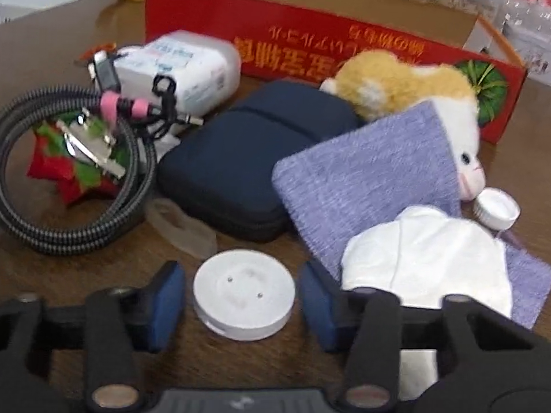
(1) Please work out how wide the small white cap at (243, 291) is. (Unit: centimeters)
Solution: 3.9 cm
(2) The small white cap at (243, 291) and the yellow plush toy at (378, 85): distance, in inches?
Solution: 7.2 in
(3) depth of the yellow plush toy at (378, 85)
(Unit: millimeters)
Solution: 277 mm
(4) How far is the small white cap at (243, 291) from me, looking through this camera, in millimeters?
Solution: 156 mm
